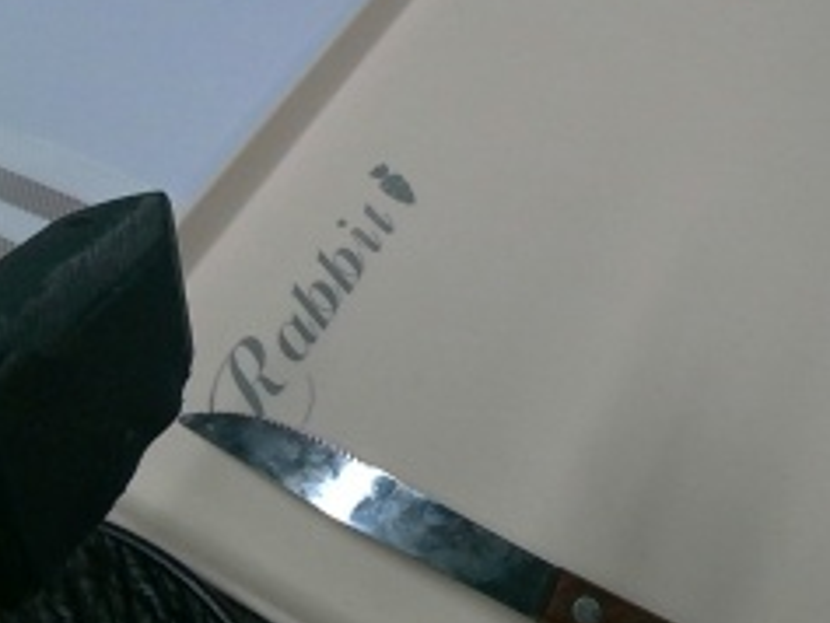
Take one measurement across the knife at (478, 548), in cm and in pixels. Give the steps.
Actual size ≈ 1.4 cm
Edges: (462, 581), (489, 528)
Apparent size = √((489 - 462)² + (581 - 528)²) = 59 px
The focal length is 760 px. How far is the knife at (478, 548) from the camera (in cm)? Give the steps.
Distance = focal length · actual size / apparent size = 760 · 1.4 / 59 = 18.0 cm
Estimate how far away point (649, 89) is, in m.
0.267
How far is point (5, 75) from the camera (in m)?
0.297
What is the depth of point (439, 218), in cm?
24.1
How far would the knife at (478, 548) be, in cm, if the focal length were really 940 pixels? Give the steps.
Distance = focal length · actual size / apparent size = 940 · 1.4 / 59 = 22.3 cm
